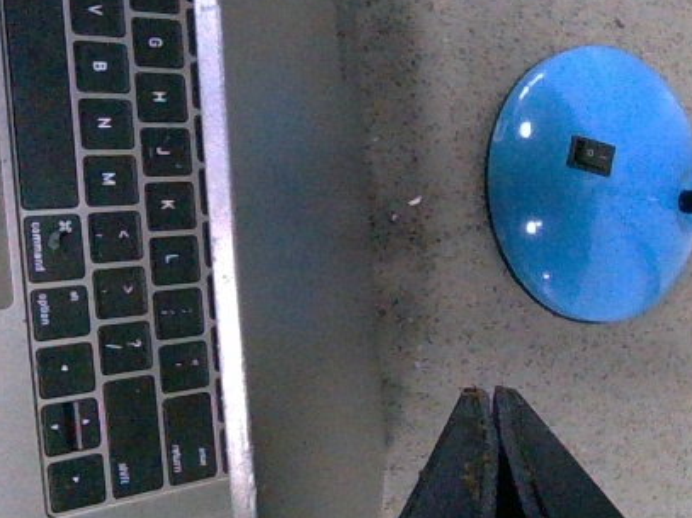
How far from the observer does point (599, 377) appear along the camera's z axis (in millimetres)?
342

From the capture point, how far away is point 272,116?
11.4 centimetres

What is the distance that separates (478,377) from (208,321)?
0.425 ft

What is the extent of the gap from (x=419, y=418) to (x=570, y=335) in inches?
3.72

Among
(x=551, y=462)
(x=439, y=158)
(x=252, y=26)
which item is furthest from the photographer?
(x=439, y=158)

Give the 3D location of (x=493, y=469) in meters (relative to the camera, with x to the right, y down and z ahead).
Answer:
(0.017, 0.025, 0.079)

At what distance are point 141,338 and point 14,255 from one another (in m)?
0.05

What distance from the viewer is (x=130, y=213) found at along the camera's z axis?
23.9 centimetres

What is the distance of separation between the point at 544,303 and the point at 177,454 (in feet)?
0.59

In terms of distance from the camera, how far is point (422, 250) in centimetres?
29.7

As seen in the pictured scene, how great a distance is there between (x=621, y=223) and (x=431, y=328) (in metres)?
0.11

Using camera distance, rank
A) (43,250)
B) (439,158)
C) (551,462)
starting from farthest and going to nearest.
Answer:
1. (439,158)
2. (43,250)
3. (551,462)

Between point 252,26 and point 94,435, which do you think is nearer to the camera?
point 252,26

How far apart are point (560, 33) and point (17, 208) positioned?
0.26m

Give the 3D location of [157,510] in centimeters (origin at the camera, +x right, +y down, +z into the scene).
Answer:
(-6.5, 8.8, 24.4)

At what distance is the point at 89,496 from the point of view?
23.5cm

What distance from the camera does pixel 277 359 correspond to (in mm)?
106

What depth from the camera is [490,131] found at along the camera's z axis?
0.31 m

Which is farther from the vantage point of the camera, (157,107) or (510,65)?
(510,65)

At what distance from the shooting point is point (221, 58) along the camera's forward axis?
8.9 centimetres

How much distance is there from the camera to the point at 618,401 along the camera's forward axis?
348mm

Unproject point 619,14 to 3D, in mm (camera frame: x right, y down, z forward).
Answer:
(146, -131, 347)

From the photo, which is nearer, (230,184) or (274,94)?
(230,184)
